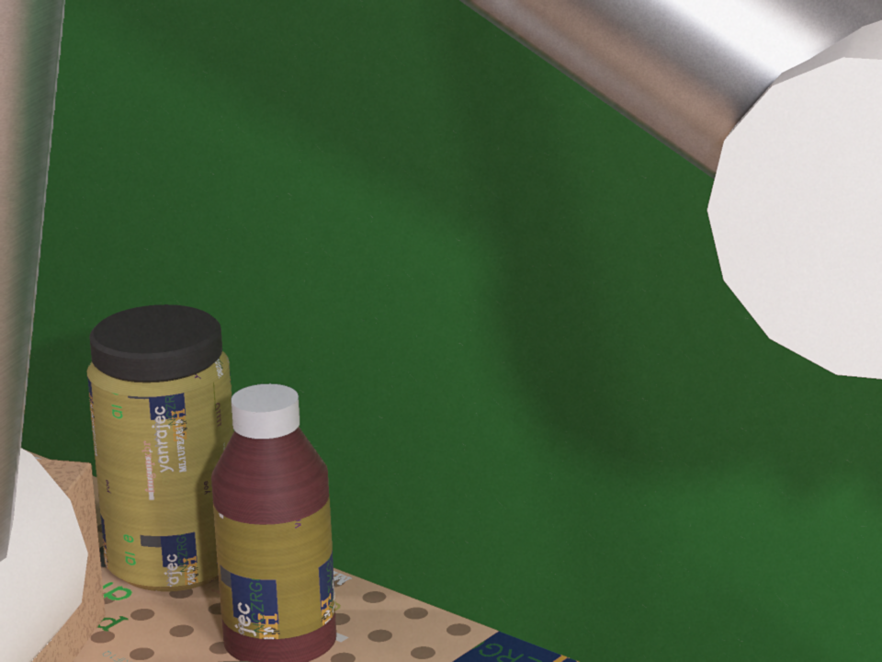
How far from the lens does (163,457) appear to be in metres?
1.220

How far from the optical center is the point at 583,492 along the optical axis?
134.7cm

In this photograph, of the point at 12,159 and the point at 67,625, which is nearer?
the point at 12,159

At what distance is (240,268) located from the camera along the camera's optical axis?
4.796 ft

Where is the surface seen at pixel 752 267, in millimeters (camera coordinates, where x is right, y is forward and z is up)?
(90, 751, 19)

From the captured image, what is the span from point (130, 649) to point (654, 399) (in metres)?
0.290

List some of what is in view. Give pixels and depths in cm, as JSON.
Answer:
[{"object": "bottle", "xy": [273, 533], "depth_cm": 116.0}]

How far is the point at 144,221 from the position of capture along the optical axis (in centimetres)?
150.2

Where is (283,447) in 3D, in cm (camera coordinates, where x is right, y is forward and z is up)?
(-7.0, 115.7, -5.2)

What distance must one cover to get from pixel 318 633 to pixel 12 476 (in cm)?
32.5

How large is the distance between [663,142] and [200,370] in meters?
0.480

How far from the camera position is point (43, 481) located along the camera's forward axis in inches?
37.15

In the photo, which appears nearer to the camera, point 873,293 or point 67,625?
point 873,293

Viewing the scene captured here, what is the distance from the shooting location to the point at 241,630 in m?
1.185

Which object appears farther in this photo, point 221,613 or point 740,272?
point 221,613

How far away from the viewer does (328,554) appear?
3.886ft

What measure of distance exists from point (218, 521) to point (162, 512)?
0.066m

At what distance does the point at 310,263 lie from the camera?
1.423 meters
